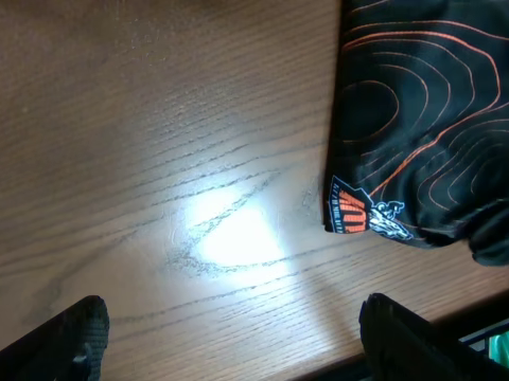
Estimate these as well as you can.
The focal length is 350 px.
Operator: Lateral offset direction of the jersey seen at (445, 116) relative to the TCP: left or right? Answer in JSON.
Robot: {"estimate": "right"}
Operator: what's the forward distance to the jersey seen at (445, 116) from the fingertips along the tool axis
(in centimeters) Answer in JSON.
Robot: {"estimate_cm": 16.2}
